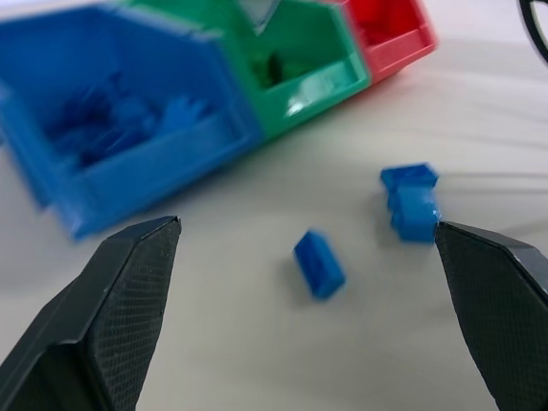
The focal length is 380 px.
Query: Camera distance of the surface at column 440, row 171?
Result: 0.25 m
Query: camera to the surface at column 491, row 270 distance pls
Result: 0.07 m
Query: Range to the surface at column 344, row 34?
Result: 0.30 m
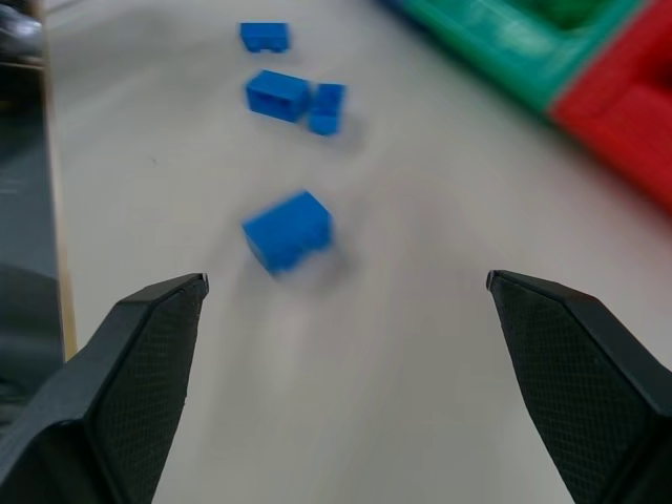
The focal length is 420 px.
Query: Camera distance of the surface at column 89, row 351?
Result: 0.06 m
Query: camera to the surface at column 302, row 139 distance pls
Result: 0.21 m
Query: Range to the surface at column 292, row 65?
Result: 0.26 m
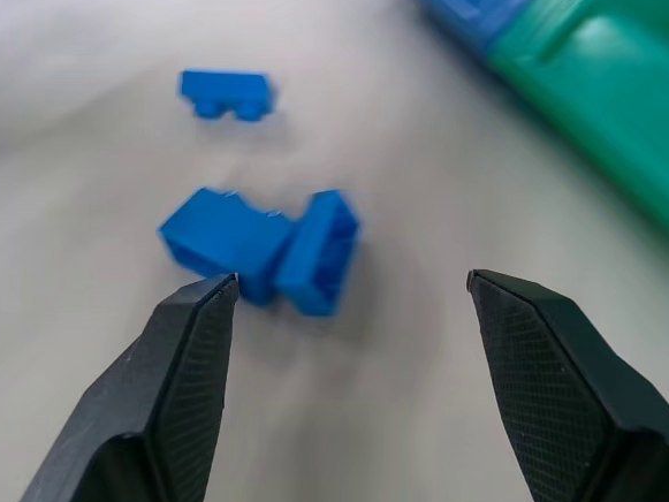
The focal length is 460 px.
Query: Camera distance of the surface at column 461, row 22?
Result: 0.15 m
Query: camera to the surface at column 569, row 4 distance pls
Result: 0.12 m
Query: Range to the surface at column 311, row 276?
Result: 0.11 m
